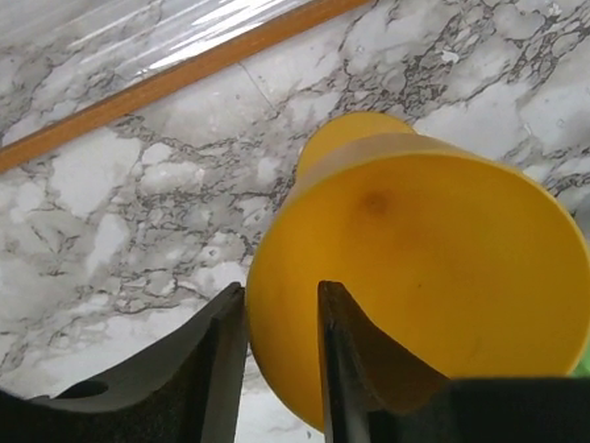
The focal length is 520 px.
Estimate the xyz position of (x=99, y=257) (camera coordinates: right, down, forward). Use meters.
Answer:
(-0.114, 0.021, 0.303)

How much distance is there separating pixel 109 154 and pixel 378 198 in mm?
156

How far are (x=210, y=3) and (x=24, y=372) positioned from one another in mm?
251

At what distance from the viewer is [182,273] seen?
0.996ft

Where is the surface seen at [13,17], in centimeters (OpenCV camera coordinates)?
(-14.5, -10.5, 26.9)

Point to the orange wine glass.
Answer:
[448, 261]

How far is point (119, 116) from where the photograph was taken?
0.281 meters

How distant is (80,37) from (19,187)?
0.092m

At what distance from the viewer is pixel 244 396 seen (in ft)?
1.064

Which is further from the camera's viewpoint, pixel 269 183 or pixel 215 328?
pixel 269 183

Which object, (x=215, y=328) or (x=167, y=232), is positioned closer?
(x=215, y=328)

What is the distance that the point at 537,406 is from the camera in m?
0.032

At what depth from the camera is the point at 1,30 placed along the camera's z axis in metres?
0.271

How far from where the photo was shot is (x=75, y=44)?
0.890ft

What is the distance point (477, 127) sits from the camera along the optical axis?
0.895 feet

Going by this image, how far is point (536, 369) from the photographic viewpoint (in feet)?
0.439

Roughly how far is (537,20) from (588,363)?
19.8cm

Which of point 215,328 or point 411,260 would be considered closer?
point 215,328
